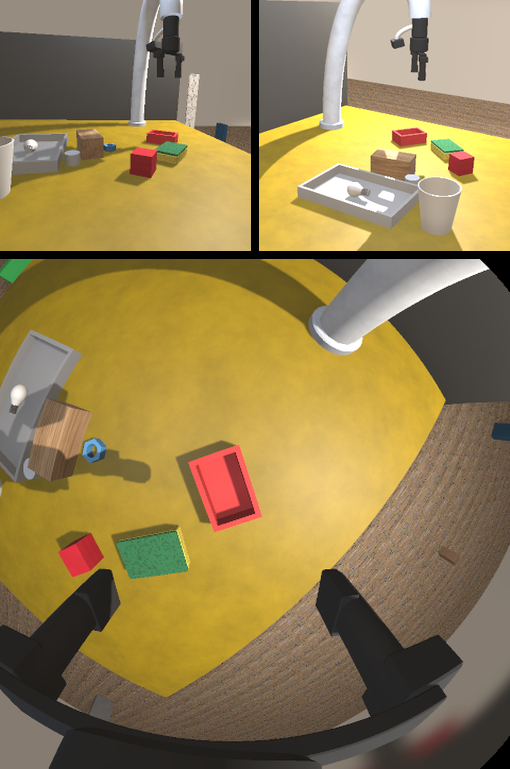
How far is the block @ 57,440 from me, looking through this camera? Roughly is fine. 20 centimeters.
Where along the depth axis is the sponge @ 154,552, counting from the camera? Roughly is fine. 29 centimeters.
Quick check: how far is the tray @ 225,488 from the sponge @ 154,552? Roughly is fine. 14 centimeters.
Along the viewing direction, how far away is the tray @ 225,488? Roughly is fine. 31 centimeters.
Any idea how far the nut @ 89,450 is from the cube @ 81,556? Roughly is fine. 16 centimeters.
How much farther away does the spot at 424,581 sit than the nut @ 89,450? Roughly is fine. 140 centimeters.
